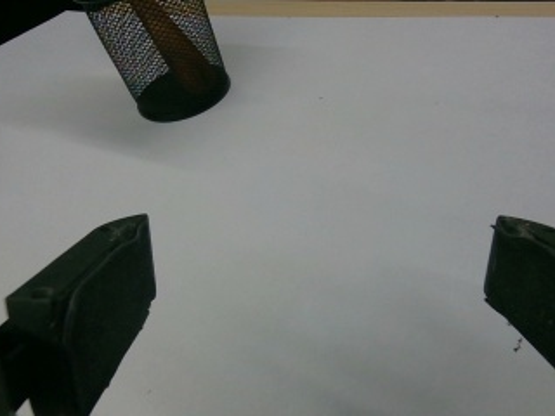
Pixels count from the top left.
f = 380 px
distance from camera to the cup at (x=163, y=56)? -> 26.9 cm
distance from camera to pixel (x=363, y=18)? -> 36.4 cm
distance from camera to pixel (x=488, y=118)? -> 23.4 cm
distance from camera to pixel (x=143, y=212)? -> 23.9 cm
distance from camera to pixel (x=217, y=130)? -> 28.4 cm
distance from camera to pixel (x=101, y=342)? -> 6.9 cm
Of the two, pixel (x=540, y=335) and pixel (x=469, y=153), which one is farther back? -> pixel (x=469, y=153)
